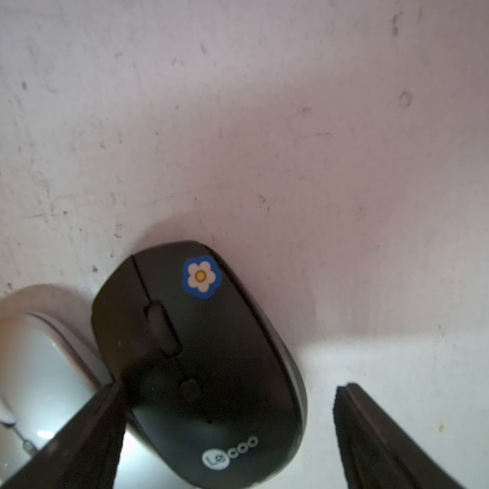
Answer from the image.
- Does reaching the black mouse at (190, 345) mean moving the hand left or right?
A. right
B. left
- B. left
